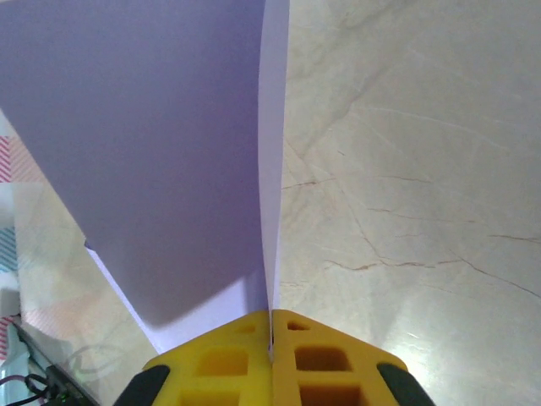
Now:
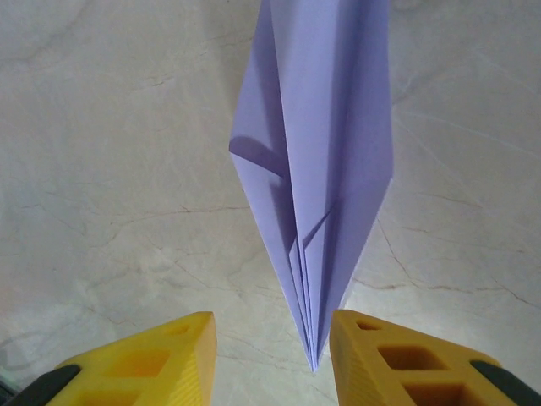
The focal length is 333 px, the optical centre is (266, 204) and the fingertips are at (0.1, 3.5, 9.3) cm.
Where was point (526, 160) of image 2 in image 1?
[463, 135]
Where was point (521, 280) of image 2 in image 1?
[476, 250]
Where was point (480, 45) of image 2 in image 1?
[413, 44]
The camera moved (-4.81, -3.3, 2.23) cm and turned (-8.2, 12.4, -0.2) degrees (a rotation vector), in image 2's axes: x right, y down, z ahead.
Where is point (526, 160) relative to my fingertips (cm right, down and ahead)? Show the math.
Same point in image 1: (463, 135)
Lens distortion: small
Corrected for the turn = (463, 135) rotated by (8.2, -12.4, 0.2) degrees = (381, 93)
Shift in x = 381 - 526 = -145 px
Pixels from centre = 381 - 266 = 115 px
Depth = (focal length × move right - pixels from centre × move ahead) / shift = (333 × (-4.81) - 115 × 2.23) / (-145) = (-1601.73 - 256.45) / (-145) = -1858.18 / (-145) = 12.8 cm
Right of the camera = (x - centre x) × depth / focal length = (526 - 266) × 12.8 / 333 = 10.0 cm
Down from the camera = (y - centre y) × depth / focal length = (160 - 204) × 12.8 / 333 = -1.7 cm
Offset = (right, down, depth) - fingertips = (10.0, -1.7, 12.8) - (0.1, 3.5, 9.3) = (9.9, -5.2, 3.5) cm
Is that point where the fingertips would close? no
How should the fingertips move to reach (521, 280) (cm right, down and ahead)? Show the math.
Same point in image 1: (476, 250)
Lens distortion: small
Corrected for the turn = (476, 250) rotated by (8.2, -12.4, 0.2) degrees = (385, 200)
Shift in x = 385 - 521 = -136 px
Pixels from centre = 385 - 266 = 119 px
Depth = (focal length × move right - pixels from centre × move ahead) / shift = (333 × (-4.81) - 119 × 2.23) / (-136) = (-1601.73 - 265.37) / (-136) = -1867.1 / (-136) = 13.7 cm
Right of the camera = (x - centre x) × depth / focal length = (521 - 266) × 13.7 / 333 = 10.5 cm
Down from the camera = (y - centre y) × depth / focal length = (280 - 204) × 13.7 / 333 = 3.1 cm
Offset = (right, down, depth) - fingertips = (10.5, 3.1, 13.7) - (0.1, 3.5, 9.3) = (10.4, -0.4, 4.4) cm
Is that point where the fingertips would close? no
